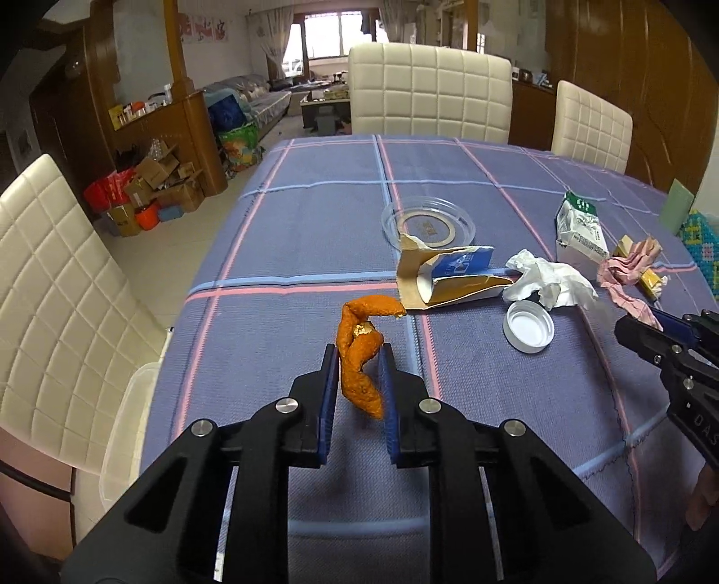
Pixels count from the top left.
Prompt: Can you tell me whether pixel (163, 308) or pixel (205, 81) is closer to the camera?
Response: pixel (163, 308)

Prompt: Can you tell me whether pixel (199, 326) or pixel (363, 433) is closer to the camera?
Response: pixel (363, 433)

Prompt: Can you tell me whether pixel (302, 161) or pixel (380, 220) is closer to the camera?
Response: pixel (380, 220)

Prompt: Give me the range from the camera to pixel (413, 490).
Response: 11.2 cm

